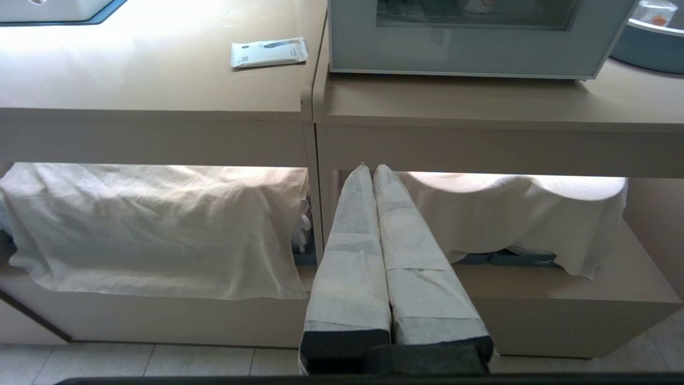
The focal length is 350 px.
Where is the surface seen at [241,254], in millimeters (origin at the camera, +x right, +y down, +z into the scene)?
(-232, 134, 793)

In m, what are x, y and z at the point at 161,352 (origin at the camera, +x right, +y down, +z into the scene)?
(-0.579, 0.497, 1.094)

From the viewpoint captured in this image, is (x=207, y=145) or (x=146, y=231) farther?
(x=146, y=231)

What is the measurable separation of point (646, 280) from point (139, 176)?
48.60 inches

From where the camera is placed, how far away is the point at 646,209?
902mm

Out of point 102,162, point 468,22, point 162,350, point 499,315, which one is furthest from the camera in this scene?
point 162,350

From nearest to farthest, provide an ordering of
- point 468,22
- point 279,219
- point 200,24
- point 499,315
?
point 468,22
point 200,24
point 279,219
point 499,315

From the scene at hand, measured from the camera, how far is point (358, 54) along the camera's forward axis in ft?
1.574

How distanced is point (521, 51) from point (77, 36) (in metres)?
0.741

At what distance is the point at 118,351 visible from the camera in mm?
1095

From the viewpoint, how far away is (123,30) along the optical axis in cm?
64.5

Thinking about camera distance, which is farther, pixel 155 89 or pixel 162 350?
pixel 162 350

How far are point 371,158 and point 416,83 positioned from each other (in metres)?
0.126

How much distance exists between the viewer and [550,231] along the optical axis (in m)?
0.755

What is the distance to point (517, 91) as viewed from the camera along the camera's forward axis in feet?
1.620

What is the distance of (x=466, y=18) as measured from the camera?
442 millimetres

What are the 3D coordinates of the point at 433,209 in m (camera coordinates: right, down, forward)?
(0.190, 0.029, 0.738)

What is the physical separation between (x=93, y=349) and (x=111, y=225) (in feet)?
1.903

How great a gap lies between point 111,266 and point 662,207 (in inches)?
53.48

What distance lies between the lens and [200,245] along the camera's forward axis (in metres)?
0.799

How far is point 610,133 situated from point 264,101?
463 mm

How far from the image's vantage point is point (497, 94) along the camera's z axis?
48.7cm

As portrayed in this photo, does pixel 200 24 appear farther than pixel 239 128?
Yes
